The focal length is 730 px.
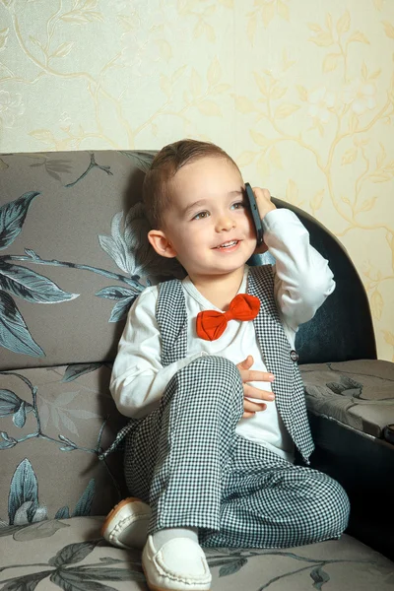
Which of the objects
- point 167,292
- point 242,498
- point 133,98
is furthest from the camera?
point 133,98

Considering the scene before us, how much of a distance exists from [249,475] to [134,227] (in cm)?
52

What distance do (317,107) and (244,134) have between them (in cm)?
20

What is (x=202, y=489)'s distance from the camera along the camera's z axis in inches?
38.6

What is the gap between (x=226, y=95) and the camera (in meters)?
1.72

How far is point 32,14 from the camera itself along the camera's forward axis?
158 cm

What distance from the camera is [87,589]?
920 millimetres

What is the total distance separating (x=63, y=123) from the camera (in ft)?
5.38

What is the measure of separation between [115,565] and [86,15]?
3.82 ft

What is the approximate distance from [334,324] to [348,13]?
81cm

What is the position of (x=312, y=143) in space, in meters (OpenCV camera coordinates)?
(0.29, -0.37, 1.80)

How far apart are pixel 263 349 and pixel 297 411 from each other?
0.13 metres

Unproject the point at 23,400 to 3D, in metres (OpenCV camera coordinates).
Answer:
(-0.30, 0.18, 1.28)

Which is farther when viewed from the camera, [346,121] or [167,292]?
[346,121]

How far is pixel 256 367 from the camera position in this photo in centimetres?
129

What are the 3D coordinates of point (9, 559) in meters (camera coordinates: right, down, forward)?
(-0.27, 0.38, 1.04)

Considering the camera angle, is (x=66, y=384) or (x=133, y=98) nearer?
(x=66, y=384)

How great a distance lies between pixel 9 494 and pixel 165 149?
2.27 ft

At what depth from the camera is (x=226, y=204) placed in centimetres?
133

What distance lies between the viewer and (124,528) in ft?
3.53

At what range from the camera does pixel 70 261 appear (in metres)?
1.35

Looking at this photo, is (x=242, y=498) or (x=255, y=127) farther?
(x=255, y=127)

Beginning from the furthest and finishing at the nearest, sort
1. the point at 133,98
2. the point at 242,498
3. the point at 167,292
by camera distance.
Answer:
the point at 133,98
the point at 167,292
the point at 242,498
